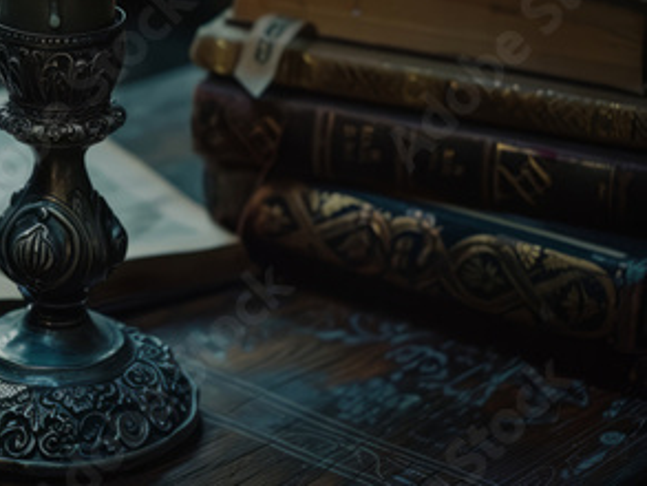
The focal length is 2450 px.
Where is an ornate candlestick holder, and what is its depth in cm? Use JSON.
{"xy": [54, 261], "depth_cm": 99.2}
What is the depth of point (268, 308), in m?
1.148
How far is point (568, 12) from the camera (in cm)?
109.5
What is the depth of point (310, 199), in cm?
115.0
